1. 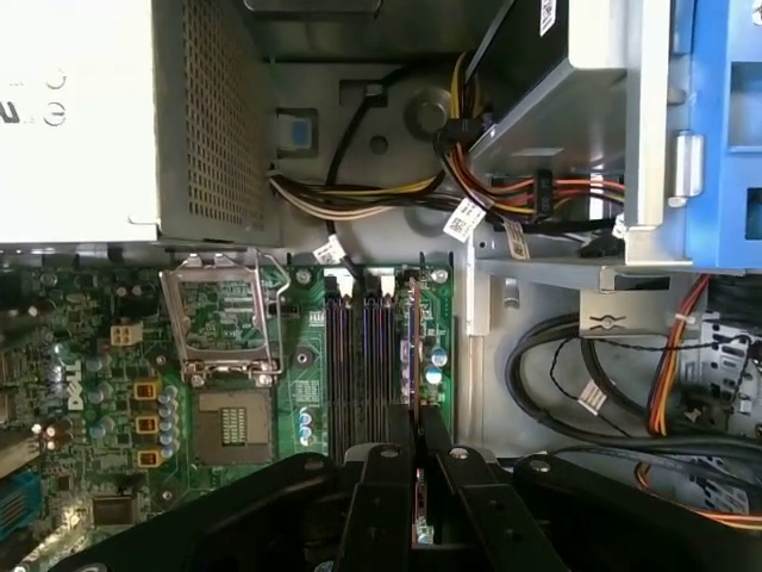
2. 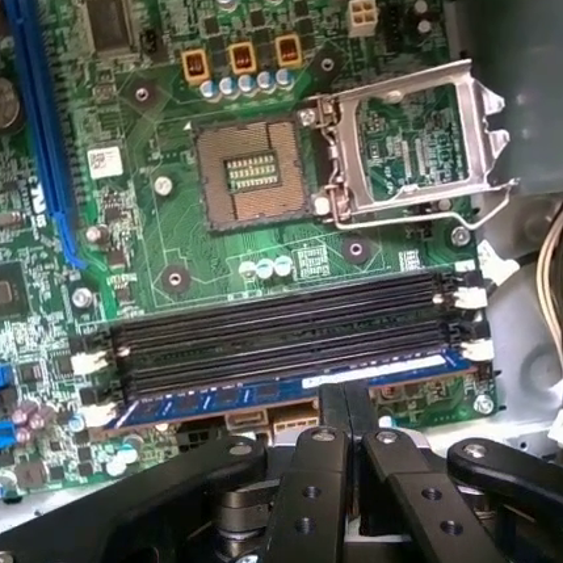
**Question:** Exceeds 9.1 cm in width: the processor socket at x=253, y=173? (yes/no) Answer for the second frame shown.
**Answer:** no

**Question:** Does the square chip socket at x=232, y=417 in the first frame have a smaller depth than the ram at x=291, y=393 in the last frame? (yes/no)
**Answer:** no

